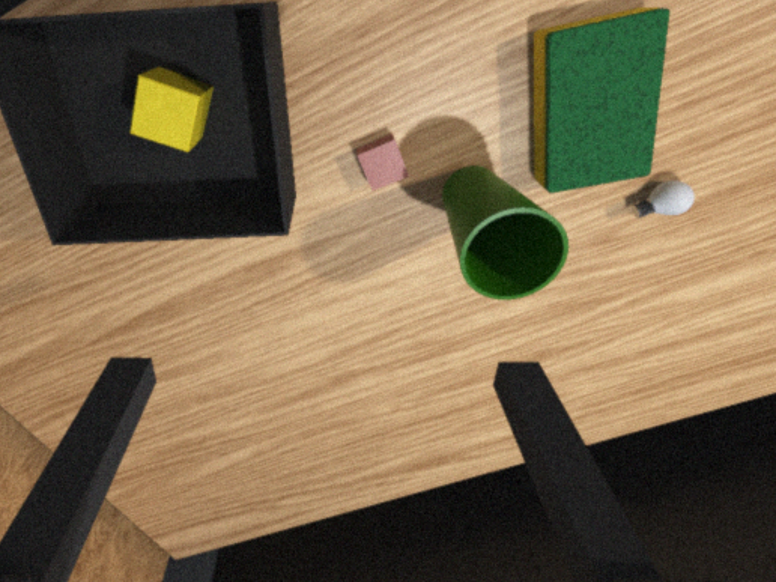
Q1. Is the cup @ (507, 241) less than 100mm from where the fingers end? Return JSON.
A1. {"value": false}

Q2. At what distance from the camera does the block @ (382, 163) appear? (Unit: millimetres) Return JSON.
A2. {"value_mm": 348}

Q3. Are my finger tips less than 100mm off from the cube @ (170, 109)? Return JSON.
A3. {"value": false}

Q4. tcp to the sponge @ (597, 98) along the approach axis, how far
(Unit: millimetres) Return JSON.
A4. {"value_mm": 219}

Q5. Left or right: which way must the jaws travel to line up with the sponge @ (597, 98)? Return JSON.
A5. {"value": "right"}

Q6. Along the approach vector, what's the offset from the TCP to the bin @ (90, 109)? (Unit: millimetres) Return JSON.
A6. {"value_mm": 250}

